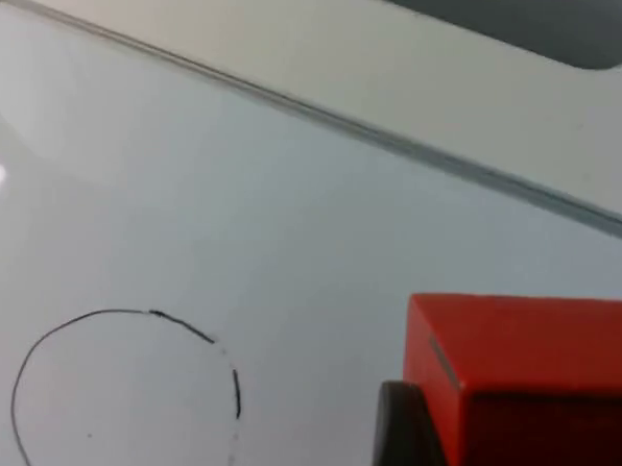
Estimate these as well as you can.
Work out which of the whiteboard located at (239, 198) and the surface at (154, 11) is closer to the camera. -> whiteboard located at (239, 198)
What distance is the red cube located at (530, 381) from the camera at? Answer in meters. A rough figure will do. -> 0.08
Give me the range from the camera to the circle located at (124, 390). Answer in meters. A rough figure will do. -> 0.38
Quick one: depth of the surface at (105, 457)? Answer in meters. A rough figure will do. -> 0.37
